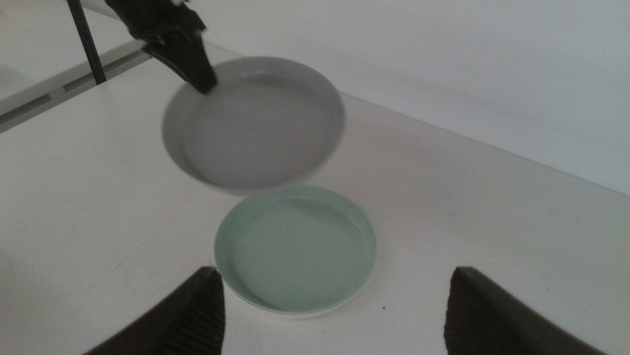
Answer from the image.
Give a pixel on the held bowl, and its distance along the optical axis in centimeters.
<254, 120>, 47.1 cm

Depth of the spot at pixel <286, 274> from the viewer (centimeters)?
49.6 cm.

